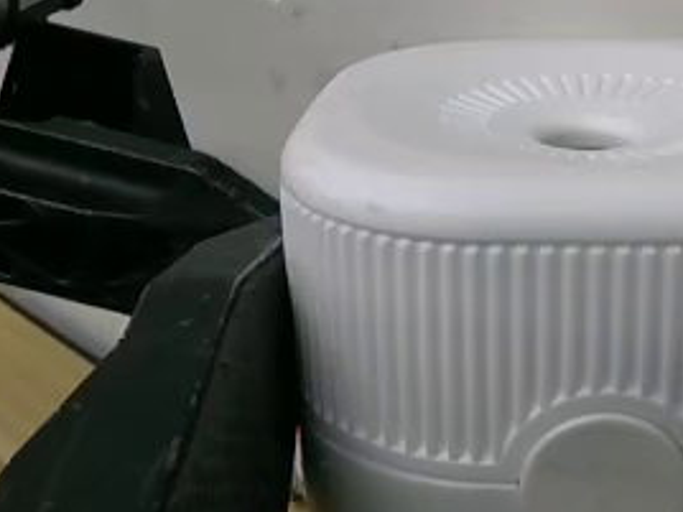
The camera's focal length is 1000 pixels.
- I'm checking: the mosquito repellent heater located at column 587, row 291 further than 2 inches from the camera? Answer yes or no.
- yes
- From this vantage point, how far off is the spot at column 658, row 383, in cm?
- Depth: 7 centimeters.
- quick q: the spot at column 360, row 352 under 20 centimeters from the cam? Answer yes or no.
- yes
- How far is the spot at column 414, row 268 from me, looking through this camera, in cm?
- Somewhere near 8 centimeters.
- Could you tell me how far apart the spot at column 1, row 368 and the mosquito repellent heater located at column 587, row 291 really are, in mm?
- That's roughly 440 millimeters.
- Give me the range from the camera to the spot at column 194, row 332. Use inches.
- Approximately 3 inches.
